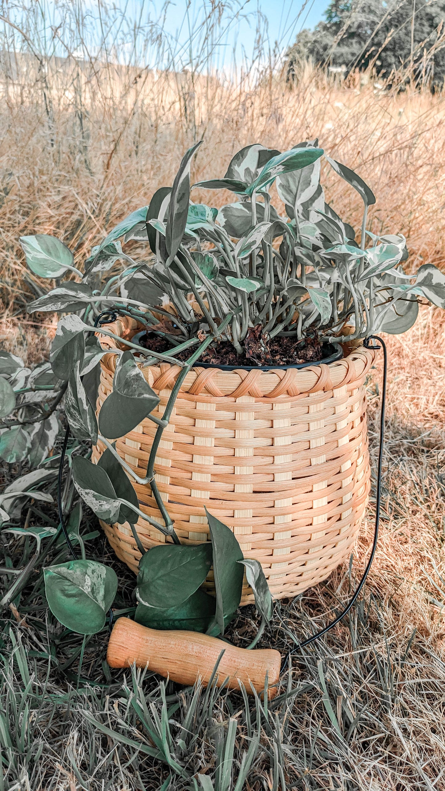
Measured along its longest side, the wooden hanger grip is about 0.10 meters.
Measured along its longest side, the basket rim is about 0.16 meters.
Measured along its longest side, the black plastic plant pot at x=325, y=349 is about 0.15 meters.
